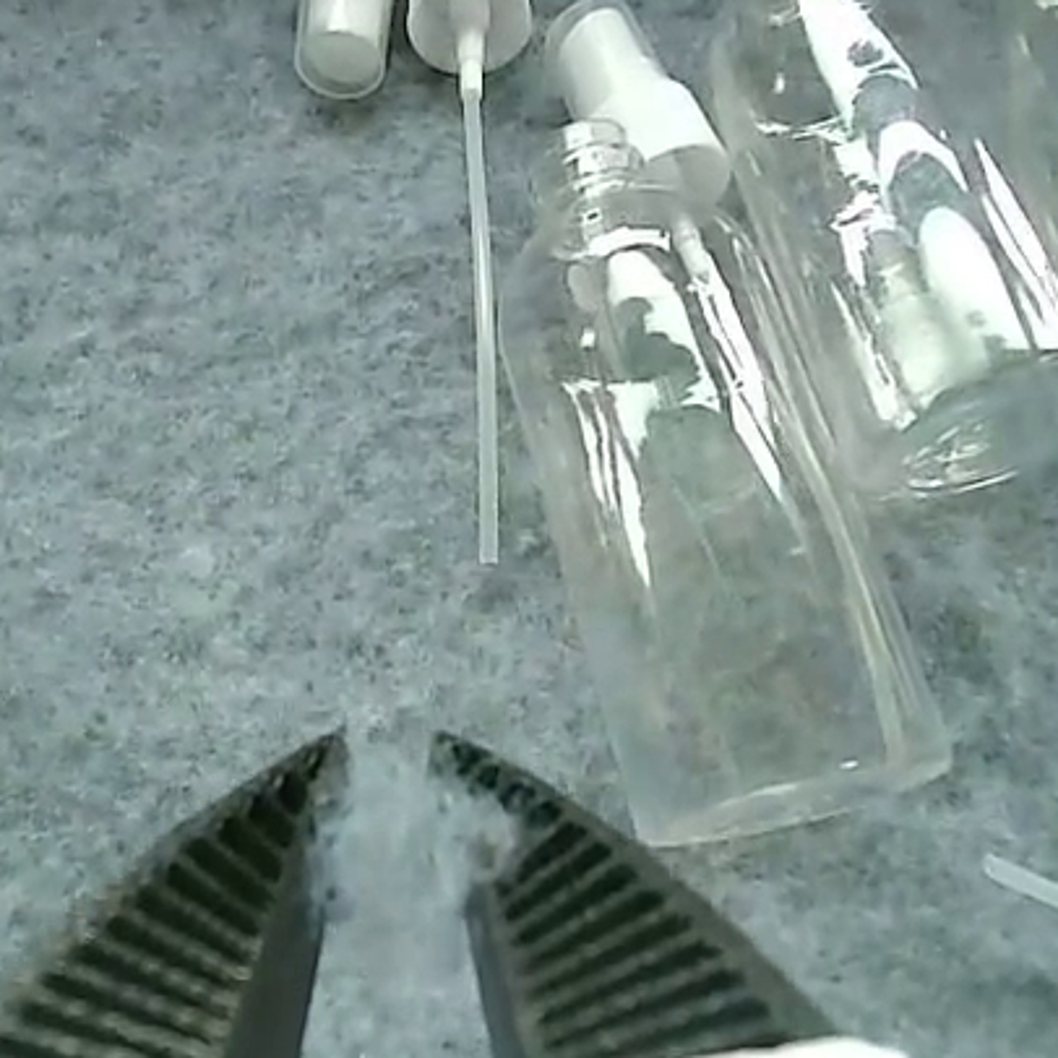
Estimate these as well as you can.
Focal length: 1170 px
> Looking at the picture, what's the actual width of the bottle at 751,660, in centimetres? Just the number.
4.6
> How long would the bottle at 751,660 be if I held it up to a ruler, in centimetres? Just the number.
11.7
